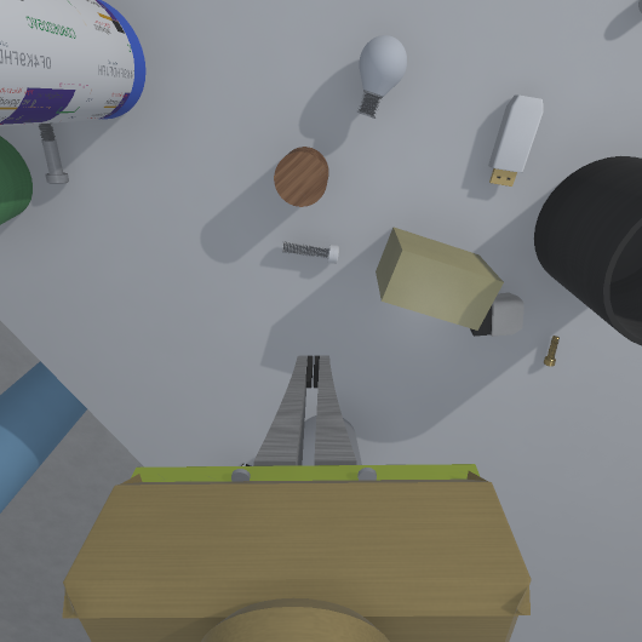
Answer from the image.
* **the block at (436, 279) camera range:** 244 mm
* **TCP to the mug at (597, 236) along tool axis:** 56 mm
* **left or right from the jaws to the bulb:** right
* **fingertip move to the bolt at (313, 251):** left: 4 mm, up: 5 mm, forward: 116 mm
* **fingertips to the bolt at (551, 351):** 217 mm
* **the plug at (503, 316) lateral side relative to the gripper:** right
* **the mug at (597, 236) left-right relation to gripper:** right
